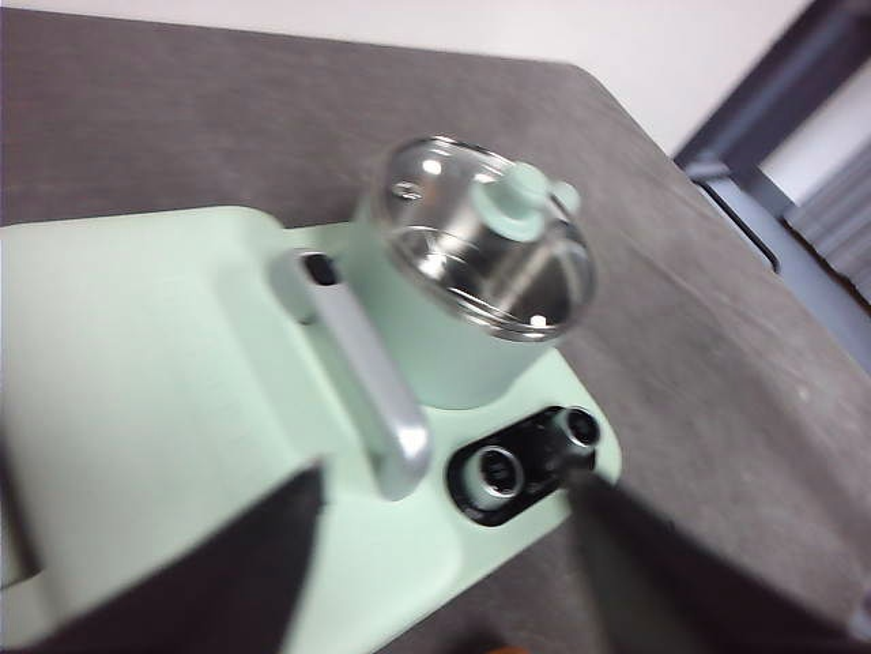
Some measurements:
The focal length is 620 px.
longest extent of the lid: 14.8 cm
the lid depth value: 36.6 cm
